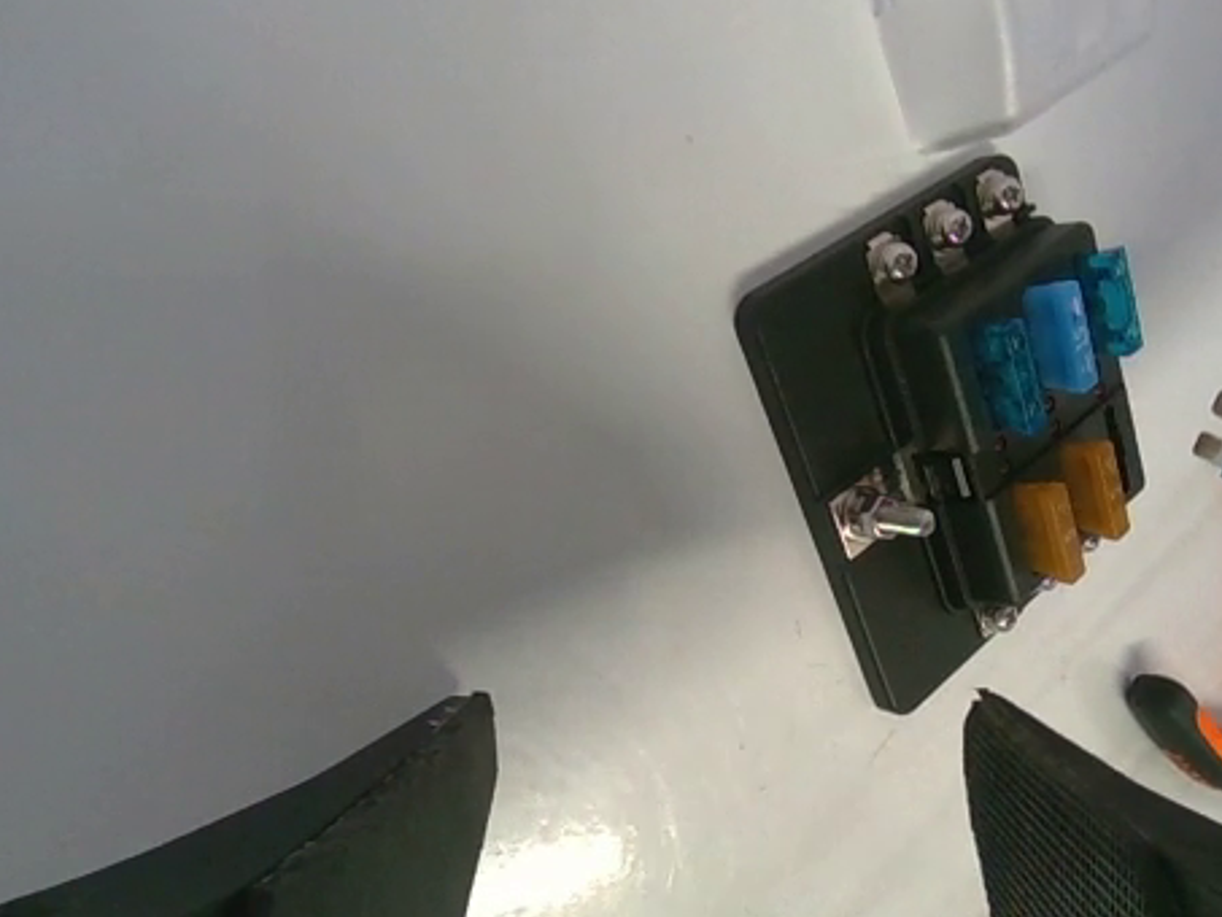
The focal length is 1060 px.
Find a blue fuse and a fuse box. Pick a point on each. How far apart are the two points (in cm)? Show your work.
Blue fuse: at (1058, 322), depth ≈ 17.9 cm
Fuse box: at (937, 354), depth ≈ 17.5 cm
Gap across the image ≈ 2.3 cm
Depth gap = 17.9 − 17.5 = 0.4 cm
Distance = √(gap across the image² + depth gap²) = √(2.3² + 0.4²) = 2.3 cm
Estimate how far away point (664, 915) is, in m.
0.183
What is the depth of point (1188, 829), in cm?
9.5
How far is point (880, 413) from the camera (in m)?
0.186
